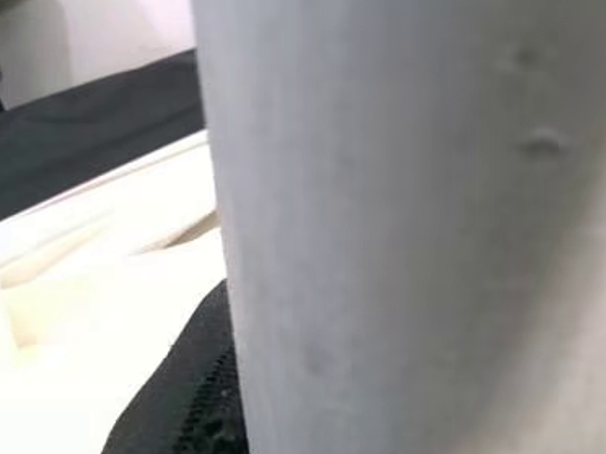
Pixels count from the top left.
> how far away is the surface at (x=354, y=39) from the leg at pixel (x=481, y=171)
Straight line: 13 mm.
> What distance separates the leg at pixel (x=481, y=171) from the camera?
It's 47 mm away.
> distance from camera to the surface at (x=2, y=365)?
That's 270 mm.
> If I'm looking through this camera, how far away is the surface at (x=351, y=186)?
I'd say 50 mm.
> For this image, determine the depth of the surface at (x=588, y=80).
Its depth is about 44 mm.
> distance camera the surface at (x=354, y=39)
It's roughly 45 mm from the lens.
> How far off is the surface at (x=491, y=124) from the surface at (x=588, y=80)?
Just about 7 mm.
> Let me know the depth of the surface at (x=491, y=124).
Close to 45 mm.
